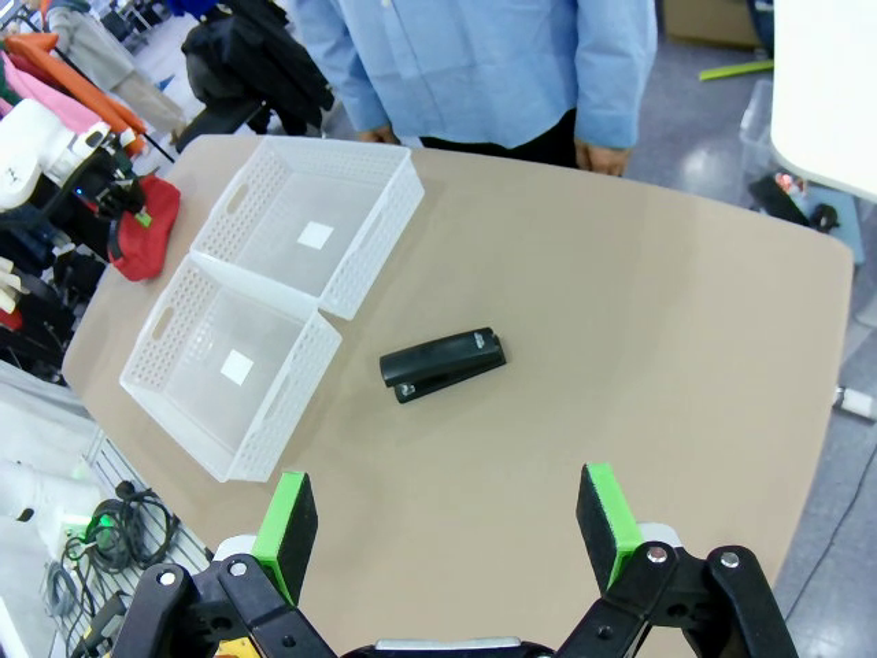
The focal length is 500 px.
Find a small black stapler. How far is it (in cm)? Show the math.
Location: (430, 366)
Opposite edges: (385, 381), (498, 344)
Apparent size = √((498 - 385)² + (381 - 344)²) = 119 px
Real size ≈ 11.2 cm
Distance from the camera = focal length · real size / apparent size = 500 · 11.2 / 119 = 47.1 cm
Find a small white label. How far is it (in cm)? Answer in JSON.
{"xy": [236, 369], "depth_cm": 61.8}
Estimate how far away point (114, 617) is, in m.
0.659
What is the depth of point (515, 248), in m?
0.535
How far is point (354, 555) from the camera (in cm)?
46.5
